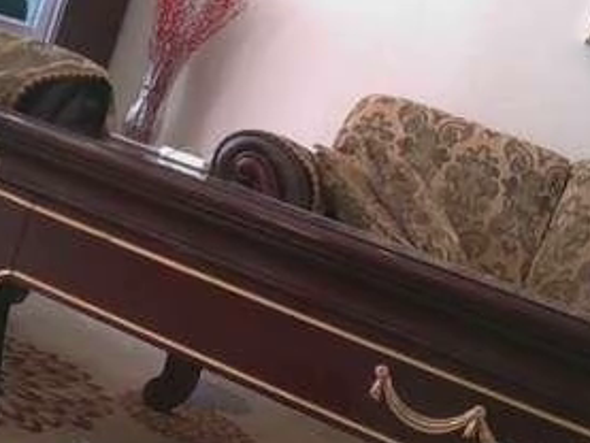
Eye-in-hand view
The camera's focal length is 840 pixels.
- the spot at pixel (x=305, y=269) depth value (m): 0.95
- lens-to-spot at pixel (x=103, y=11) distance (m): 3.41
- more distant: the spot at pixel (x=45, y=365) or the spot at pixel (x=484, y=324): spot at pixel (x=45, y=365)
